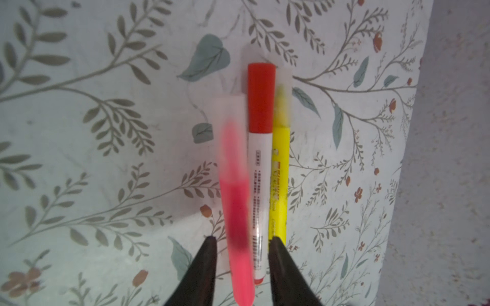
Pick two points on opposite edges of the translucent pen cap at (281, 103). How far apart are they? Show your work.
Real size ≈ 3.9 cm
Edge pixels: (281, 127), (283, 67)
Size in the image = sqrt((283 - 281)^2 + (127 - 67)^2) = 60 px
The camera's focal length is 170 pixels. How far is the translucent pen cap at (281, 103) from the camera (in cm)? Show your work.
Depth = focal length * real size / size in the image = 170 * 3.9 / 60 = 11.1 cm
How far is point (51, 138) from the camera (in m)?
0.073
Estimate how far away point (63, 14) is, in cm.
6.8
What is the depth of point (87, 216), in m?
0.084
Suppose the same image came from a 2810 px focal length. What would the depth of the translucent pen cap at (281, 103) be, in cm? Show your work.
Depth = focal length * real size / size in the image = 2810 * 3.9 / 60 = 182.7 cm
